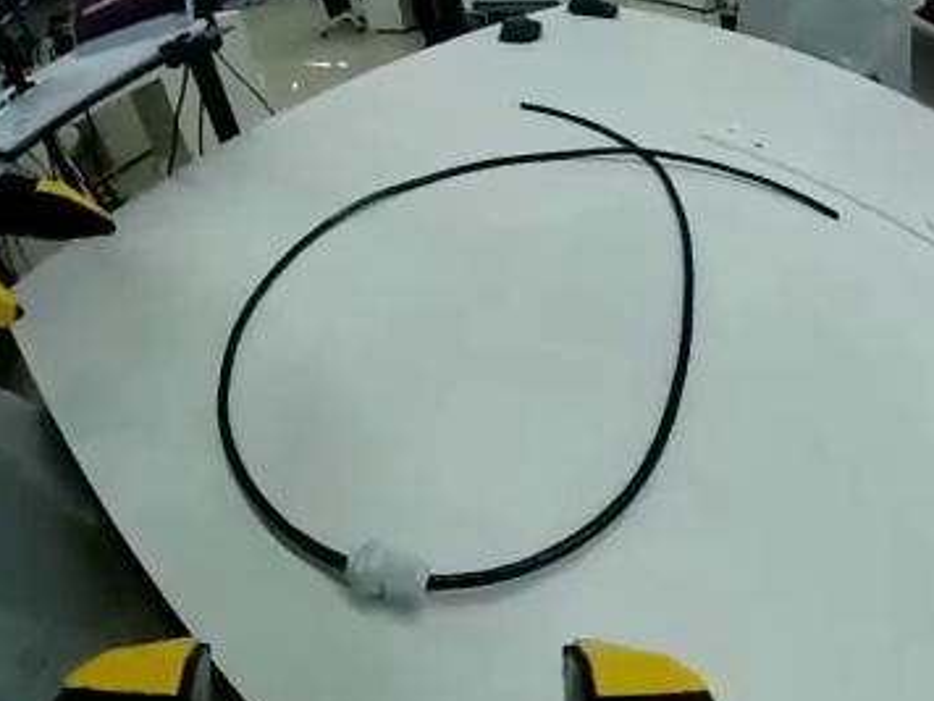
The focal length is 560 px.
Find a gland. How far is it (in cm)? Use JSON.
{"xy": [386, 573], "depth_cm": 21.1}
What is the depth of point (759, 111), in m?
0.464
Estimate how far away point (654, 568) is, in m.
0.203
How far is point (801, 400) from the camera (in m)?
0.236
